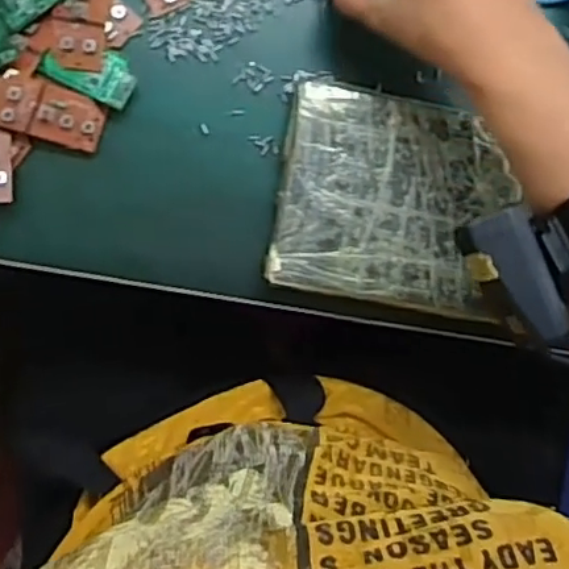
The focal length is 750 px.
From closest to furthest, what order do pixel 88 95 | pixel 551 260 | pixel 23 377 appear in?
pixel 551 260 < pixel 88 95 < pixel 23 377

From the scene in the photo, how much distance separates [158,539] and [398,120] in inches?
10.64

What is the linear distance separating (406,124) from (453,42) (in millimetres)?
76

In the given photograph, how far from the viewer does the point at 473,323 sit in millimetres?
446

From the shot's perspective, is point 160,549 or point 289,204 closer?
point 160,549

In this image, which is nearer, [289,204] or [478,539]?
[478,539]

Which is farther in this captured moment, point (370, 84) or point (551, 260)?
point (370, 84)

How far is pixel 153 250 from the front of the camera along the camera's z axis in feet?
1.49

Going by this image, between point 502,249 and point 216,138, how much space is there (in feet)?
0.61

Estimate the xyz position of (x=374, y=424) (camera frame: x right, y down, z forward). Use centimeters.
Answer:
(6.2, 9.5, 51.2)

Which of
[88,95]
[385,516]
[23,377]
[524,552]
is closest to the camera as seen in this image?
[524,552]

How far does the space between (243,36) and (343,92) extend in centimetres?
7.1

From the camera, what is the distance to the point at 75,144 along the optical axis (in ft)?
1.41

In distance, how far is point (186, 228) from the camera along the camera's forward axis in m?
0.45

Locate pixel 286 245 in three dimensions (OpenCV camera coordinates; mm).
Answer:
(1, -23, 435)

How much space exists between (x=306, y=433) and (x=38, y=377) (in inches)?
10.88

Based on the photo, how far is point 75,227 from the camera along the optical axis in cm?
44.4

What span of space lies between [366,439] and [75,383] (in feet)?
0.93

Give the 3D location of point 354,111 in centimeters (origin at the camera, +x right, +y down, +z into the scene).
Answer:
(4.1, -10.2, 43.6)

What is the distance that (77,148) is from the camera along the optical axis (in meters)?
0.43

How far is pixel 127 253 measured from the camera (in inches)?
17.78

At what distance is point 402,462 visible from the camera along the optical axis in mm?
420

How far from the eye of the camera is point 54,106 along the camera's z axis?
1.382 feet
